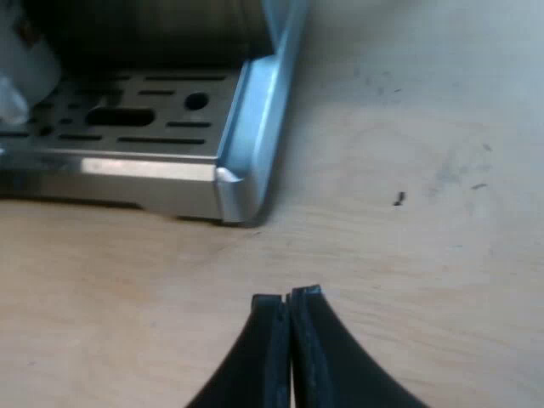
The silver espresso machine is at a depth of 385 mm.
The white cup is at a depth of 392 mm.
